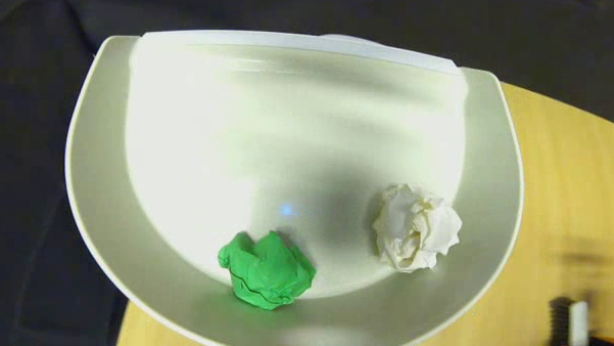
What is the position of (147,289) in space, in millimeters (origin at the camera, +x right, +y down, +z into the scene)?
(-56, 44, 97)

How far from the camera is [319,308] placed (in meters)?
0.124

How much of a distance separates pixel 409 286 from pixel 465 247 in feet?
0.105

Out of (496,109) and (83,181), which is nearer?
(83,181)

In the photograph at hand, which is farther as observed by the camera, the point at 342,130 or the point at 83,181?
the point at 342,130

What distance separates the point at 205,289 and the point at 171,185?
53 mm

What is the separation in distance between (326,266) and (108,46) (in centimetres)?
15.3

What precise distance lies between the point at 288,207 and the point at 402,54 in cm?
10.1

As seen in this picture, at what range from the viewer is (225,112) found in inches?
5.78

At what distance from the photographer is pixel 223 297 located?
12.1 cm

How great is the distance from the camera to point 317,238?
14.1cm

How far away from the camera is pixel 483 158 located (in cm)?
14.6

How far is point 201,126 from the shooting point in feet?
0.474

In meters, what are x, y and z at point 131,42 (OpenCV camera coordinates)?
(-0.088, -0.075, 0.135)

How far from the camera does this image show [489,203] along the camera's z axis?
0.133 meters

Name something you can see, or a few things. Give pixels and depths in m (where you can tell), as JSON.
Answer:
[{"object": "tabletop", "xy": [569, 202]}, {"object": "crumpled green paper ball", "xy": [265, 269], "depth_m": 0.123}, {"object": "crumpled white paper ball", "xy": [417, 228]}, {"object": "white dustpan", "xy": [293, 169], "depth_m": 0.147}]

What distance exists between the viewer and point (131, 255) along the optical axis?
106mm
